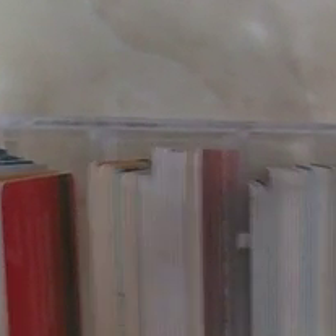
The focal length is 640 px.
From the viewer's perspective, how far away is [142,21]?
0.183 metres

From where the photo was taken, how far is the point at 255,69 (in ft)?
0.638

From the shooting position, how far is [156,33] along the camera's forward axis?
18.4 centimetres

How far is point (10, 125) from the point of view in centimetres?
17.2

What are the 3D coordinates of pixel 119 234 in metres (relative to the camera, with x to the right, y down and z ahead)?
(-0.007, 0.010, 0.099)

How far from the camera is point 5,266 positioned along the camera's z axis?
0.301ft

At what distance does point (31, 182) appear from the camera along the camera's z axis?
0.095 m

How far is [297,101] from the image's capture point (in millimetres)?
199

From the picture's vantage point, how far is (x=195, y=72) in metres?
0.188

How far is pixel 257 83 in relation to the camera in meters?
0.195
